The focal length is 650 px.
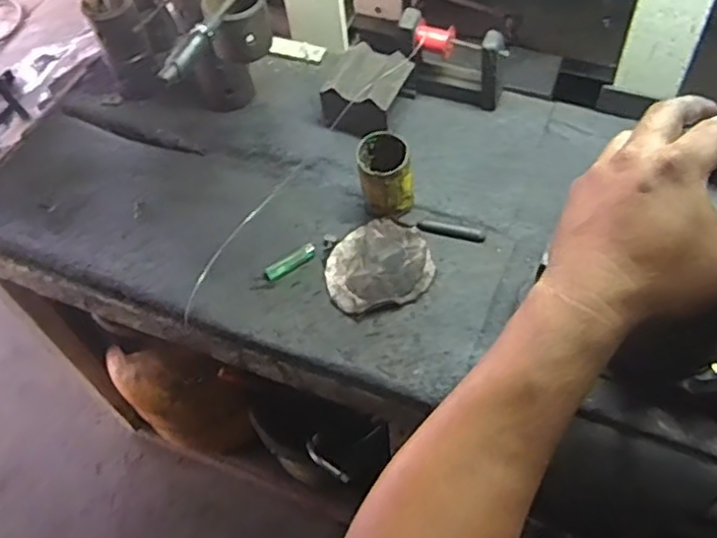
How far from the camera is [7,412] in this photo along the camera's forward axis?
182.4 cm

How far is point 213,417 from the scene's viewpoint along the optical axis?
4.296 ft

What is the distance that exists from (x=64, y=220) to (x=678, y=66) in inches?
40.88

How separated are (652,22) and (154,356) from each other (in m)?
1.04

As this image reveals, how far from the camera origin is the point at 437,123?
109.6cm

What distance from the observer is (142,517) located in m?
1.56

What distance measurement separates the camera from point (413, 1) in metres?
1.84

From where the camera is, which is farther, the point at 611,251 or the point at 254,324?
the point at 254,324

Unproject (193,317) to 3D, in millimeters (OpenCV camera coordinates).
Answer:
(-232, 69, 924)

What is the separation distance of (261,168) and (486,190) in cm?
36.3

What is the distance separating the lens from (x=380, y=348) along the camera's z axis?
0.86 meters

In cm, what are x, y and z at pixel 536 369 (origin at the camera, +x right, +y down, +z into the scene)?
(10.1, 5.7, 36.5)

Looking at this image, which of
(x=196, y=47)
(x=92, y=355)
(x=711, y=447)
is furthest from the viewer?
(x=92, y=355)

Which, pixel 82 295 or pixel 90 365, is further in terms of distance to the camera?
pixel 90 365

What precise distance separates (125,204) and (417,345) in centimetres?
53.0

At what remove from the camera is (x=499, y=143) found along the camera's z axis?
1059 mm

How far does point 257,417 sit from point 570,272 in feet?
3.28

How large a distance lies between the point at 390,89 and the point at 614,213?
71.0 cm

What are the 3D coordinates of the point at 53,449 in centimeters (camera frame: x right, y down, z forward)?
(-77.1, 45.8, 167.3)

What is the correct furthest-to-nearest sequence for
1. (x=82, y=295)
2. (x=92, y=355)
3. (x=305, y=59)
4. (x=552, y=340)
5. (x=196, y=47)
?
(x=92, y=355) > (x=305, y=59) > (x=82, y=295) > (x=196, y=47) > (x=552, y=340)

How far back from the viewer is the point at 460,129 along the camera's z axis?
1087 millimetres

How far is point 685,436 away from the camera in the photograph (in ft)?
1.60
